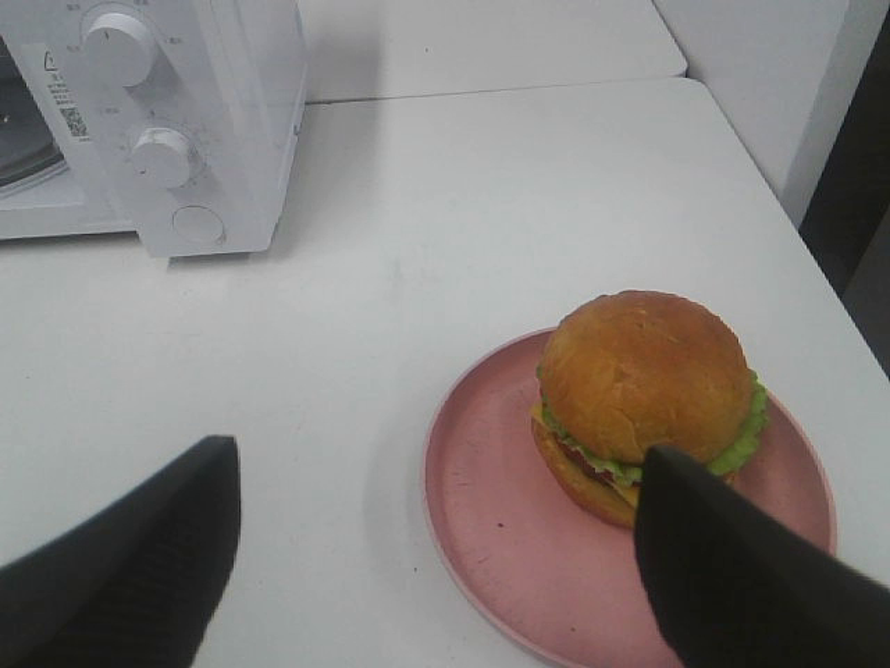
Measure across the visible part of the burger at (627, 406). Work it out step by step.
Physical size ≈ 11.8 cm
Opposite edges: (541, 454), (741, 344)
Size in pixels = √((741 − 541)² + (454 − 344)²) = 228 px
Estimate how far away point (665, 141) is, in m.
0.607
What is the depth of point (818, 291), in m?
0.480
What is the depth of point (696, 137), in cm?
60.8
